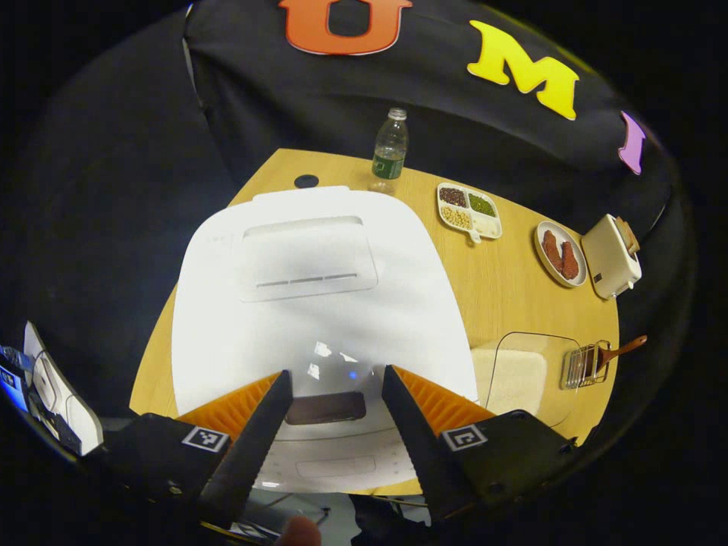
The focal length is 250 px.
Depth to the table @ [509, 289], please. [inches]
Roughly 14 inches.

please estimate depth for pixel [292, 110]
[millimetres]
I'd estimate 463 millimetres.

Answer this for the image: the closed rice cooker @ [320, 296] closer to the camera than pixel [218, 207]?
Yep.

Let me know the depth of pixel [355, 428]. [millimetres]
118 millimetres from the camera.

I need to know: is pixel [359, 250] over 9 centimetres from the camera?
Yep.

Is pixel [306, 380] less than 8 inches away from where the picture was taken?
Yep.

